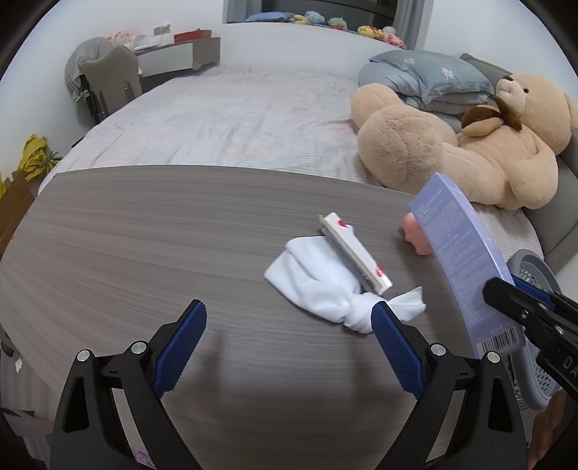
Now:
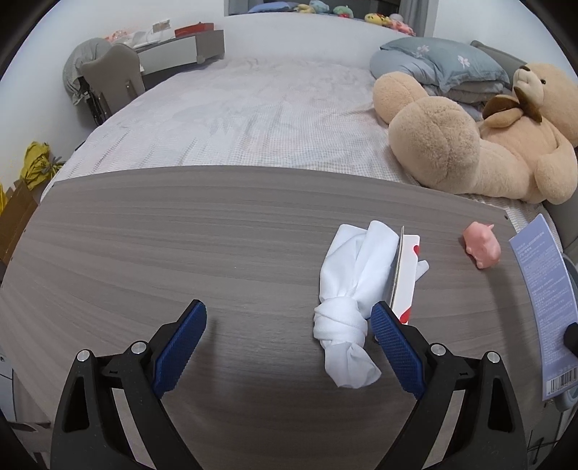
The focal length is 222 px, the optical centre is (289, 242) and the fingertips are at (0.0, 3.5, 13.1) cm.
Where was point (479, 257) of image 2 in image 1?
[417, 244]
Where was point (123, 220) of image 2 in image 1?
[116, 206]
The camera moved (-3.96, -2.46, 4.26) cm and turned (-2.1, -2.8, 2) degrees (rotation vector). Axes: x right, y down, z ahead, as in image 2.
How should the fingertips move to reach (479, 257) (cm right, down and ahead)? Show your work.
Same point in image 1: (417, 244)
Lens distortion: too large to triangulate
Depth ~ 15.4 cm
Right of the camera ~ 18.2 cm
Down from the camera ~ 1.5 cm
From the fingertips = (right, down, depth) - fingertips = (18.2, 1.5, 15.4) - (0.0, 3.5, 13.1) = (18.2, -2.0, 2.3) cm
Is that point where the fingertips would close? no
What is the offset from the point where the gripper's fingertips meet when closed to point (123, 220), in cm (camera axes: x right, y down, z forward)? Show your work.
Same point in image 1: (116, 206)
Lens distortion: too large to triangulate
Depth ~ 17.6 cm
Right of the camera ~ -16.7 cm
Down from the camera ~ -2.2 cm
From the fingertips = (right, down, depth) - fingertips = (-16.7, -2.2, 17.6) - (0.0, 3.5, 13.1) = (-16.7, -5.7, 4.5) cm
Is that point where the fingertips would close? no
